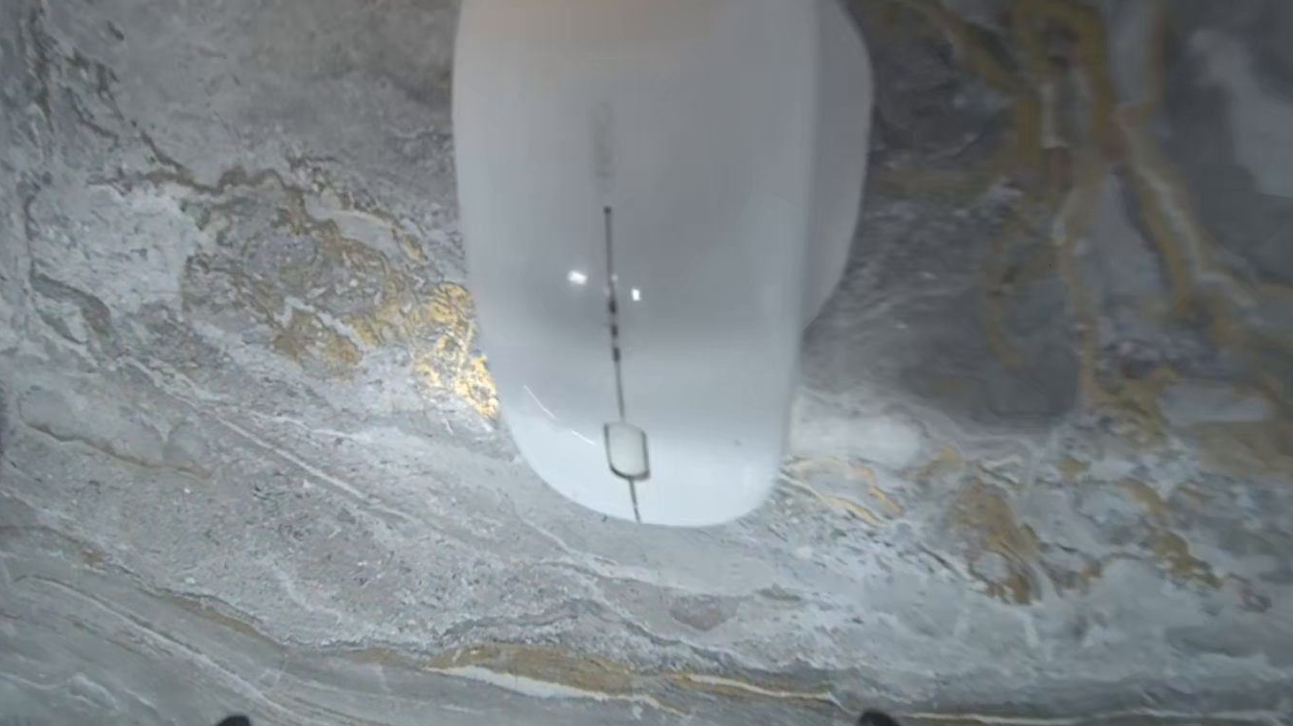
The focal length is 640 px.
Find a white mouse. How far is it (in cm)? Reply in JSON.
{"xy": [597, 123], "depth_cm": 9.2}
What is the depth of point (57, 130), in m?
0.155
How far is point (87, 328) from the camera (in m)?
0.178
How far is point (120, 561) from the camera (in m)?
0.218
